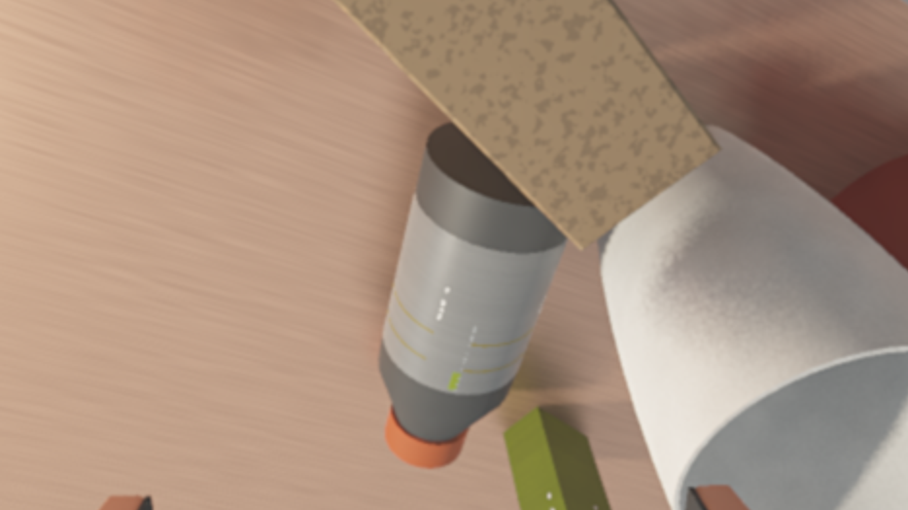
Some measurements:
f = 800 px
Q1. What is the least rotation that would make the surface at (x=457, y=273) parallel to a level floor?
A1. approximately 29°

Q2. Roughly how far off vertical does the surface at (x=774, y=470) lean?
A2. approximately 2°

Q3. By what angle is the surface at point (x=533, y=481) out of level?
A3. approximately 90°

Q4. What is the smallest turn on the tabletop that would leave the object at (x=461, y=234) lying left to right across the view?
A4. approximately 77°

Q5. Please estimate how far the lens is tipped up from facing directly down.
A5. approximately 37°

